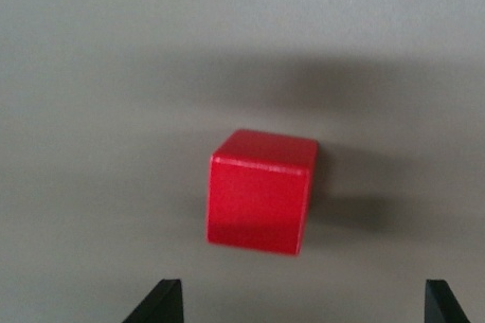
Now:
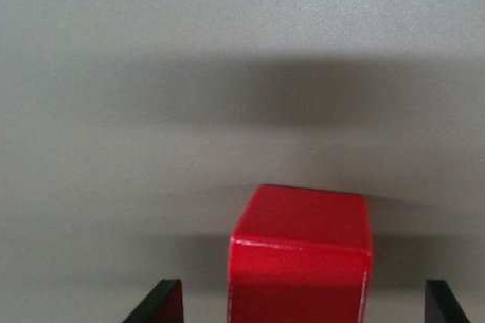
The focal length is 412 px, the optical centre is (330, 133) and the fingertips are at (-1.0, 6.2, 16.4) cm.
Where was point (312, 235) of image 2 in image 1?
[271, 158]
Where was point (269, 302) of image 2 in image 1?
[238, 204]
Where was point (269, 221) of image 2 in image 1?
[241, 149]
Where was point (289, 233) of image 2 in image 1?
[255, 157]
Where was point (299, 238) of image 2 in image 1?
[261, 160]
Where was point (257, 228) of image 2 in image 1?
[232, 153]
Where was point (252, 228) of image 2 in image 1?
[228, 153]
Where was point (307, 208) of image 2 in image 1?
[271, 144]
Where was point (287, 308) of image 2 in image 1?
[250, 210]
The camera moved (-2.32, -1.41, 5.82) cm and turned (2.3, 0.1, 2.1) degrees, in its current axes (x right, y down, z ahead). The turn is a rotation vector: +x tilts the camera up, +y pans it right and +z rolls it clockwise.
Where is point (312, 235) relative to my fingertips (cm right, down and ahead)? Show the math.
In image 1: (271, 158)
Lens distortion: small
Without the rotation = (271, 158) rotated by (-2.3, -0.1, -2.1) degrees = (271, 177)
Shift in y = 177 - 235 = -58 px
Pixels from centre = 177 - 133 = 44 px
Depth = (focal length · move down - pixels from centre · move ahead) / shift = (412 · (-1.41) - 44 · 5.82) / (-58) = (-580.92 - 256.08) / (-58) = -837 / (-58) = 14.4 cm
Right of the camera = (x - centre x) · depth / focal length = (312 - 330) · 14.4 / 412 = -0.6 cm
Down from the camera = (y - centre y) · depth / focal length = (235 - 133) · 14.4 / 412 = 3.6 cm
From the fingertips = (right, down, depth) - fingertips = (-0.6, 3.6, 14.4) - (-1.0, 6.2, 16.4) = (0.4, -2.6, -2.0) cm
Would the fingertips close on that exact spot? no
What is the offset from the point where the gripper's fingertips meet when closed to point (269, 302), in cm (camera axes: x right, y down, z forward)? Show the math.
In image 1: (238, 204)
Lens distortion: small
Without the rotation = (238, 204) rotated by (-2.3, -0.1, -2.1) degrees = (240, 225)
Shift in y = 225 - 302 = -77 px
Pixels from centre = 225 - 133 = 92 px
Depth = (focal length · move down - pixels from centre · move ahead) / shift = (412 · (-1.41) - 92 · 5.82) / (-77) = (-580.92 - 535.44) / (-77) = -1116.36 / (-77) = 14.5 cm
Right of the camera = (x - centre x) · depth / focal length = (269 - 330) · 14.5 / 412 = -2.1 cm
Down from the camera = (y - centre y) · depth / focal length = (302 - 133) · 14.5 / 412 = 5.9 cm
From the fingertips = (right, down, depth) - fingertips = (-2.1, 5.9, 14.5) - (-1.0, 6.2, 16.4) = (-1.1, -0.3, -1.9) cm
Would the fingertips close on that exact spot? yes
